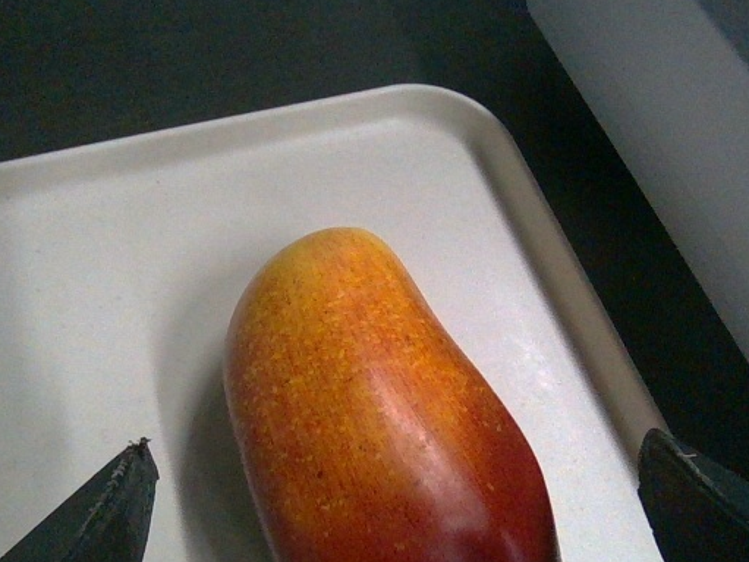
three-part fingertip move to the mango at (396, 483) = right: 0.1 cm, down: 0.3 cm and back: 0.1 cm
